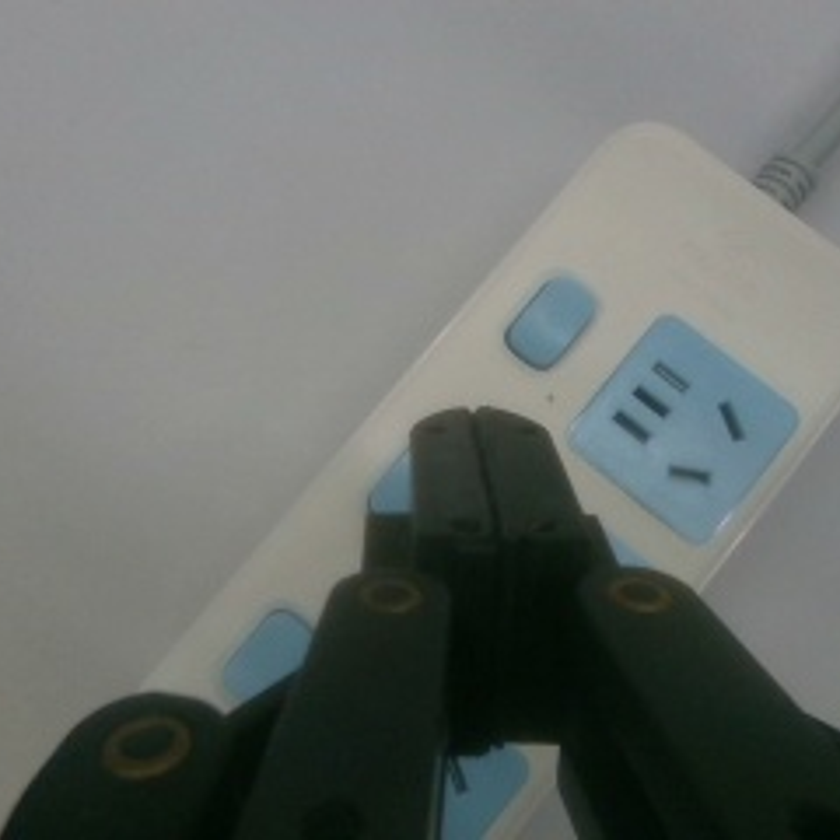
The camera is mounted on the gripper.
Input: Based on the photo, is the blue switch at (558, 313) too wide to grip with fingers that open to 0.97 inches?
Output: No.
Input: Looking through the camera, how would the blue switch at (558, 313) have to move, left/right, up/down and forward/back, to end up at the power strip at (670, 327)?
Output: Right by 1 inch, down by 0 inches, back by 0 inches.
